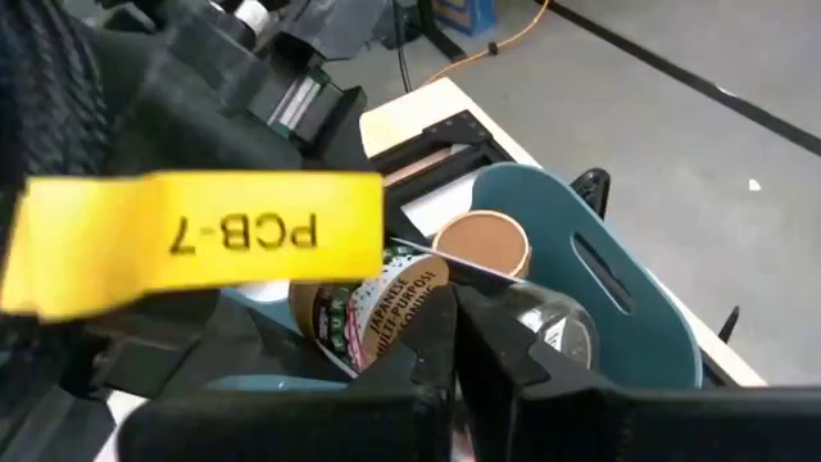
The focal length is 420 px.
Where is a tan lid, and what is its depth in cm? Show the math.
Location: (482, 236)
Endpoints: (447, 224), (529, 252)
Size in the image = √((529 - 447)² + (252 - 224)²) = 87 px
Physical size ≈ 5.3 cm
Distance from the camera = focal length · physical size / size in the image = 420 · 5.3 / 87 = 25.6 cm
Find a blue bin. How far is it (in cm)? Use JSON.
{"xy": [648, 354], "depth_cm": 22.0}
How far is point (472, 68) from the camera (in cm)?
213.7
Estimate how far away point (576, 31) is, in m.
2.158
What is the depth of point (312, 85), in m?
0.135
